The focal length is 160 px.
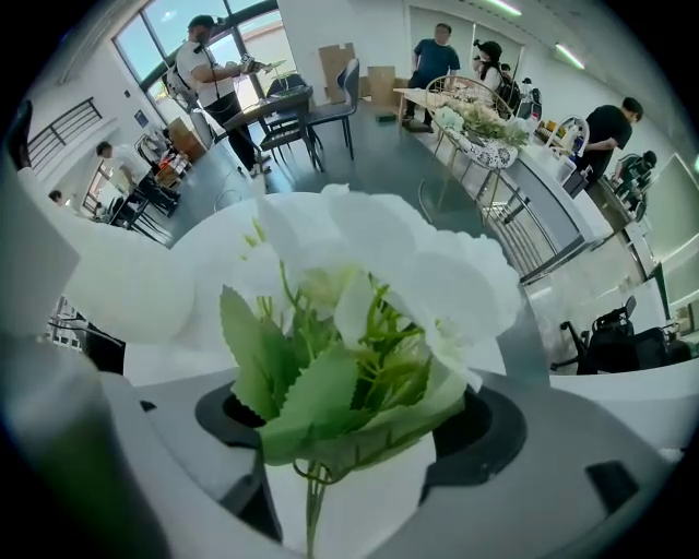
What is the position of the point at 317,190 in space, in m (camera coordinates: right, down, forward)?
(-0.282, -0.730, 1.217)

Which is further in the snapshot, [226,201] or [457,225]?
[226,201]

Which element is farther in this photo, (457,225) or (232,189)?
(232,189)

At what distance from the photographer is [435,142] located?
1849 mm

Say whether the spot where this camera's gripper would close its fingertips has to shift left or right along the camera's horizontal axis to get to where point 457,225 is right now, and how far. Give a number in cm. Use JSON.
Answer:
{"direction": "right", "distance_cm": 68.0}

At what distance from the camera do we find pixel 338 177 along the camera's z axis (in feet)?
4.10

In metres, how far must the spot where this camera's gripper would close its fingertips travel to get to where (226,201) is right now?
2.11

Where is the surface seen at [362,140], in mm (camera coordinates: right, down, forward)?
(105, -1557, 1498)

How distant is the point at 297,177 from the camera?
1339 millimetres

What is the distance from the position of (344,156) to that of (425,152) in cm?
79.6

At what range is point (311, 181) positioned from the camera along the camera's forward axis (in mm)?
1275

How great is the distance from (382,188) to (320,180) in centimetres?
53.7

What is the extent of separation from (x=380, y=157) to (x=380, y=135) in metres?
0.55

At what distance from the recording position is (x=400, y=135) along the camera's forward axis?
1474 mm

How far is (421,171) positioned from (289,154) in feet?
4.79

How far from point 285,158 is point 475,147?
72.09 inches

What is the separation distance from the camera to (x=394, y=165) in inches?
48.80

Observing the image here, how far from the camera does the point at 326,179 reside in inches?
49.62

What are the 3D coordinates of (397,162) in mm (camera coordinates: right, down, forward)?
(394, -1059, 1257)

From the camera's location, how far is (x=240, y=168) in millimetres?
1648

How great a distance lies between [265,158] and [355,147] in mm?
1095

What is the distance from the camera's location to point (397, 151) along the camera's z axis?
133.8cm

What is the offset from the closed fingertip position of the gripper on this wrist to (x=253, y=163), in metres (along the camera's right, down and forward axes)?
(-1.035, -1.305, 1.273)
